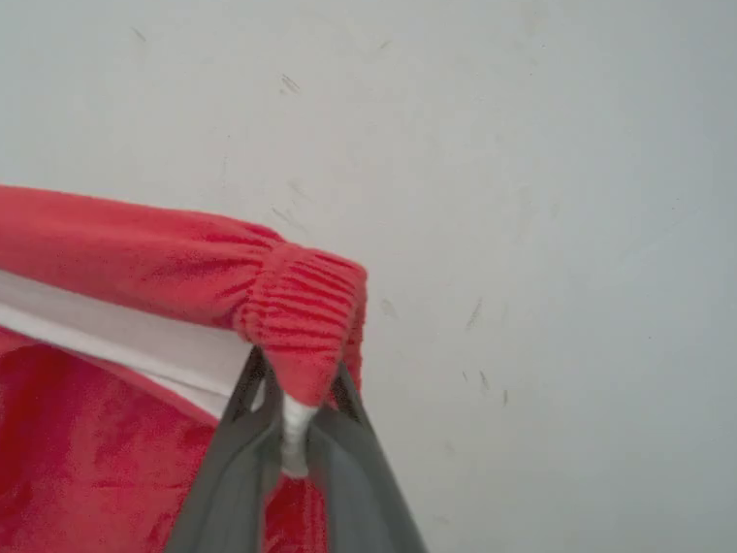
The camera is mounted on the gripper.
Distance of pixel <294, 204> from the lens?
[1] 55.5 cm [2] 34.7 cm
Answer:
2
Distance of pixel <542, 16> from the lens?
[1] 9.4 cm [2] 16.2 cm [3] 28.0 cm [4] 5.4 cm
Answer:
3
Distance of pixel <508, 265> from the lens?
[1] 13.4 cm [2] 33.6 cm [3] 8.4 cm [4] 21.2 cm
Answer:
2
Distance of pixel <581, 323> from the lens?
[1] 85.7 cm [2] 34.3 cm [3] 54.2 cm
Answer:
2
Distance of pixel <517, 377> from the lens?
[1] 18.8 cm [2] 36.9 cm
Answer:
2
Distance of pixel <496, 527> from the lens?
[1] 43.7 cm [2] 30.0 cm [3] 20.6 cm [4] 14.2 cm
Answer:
1
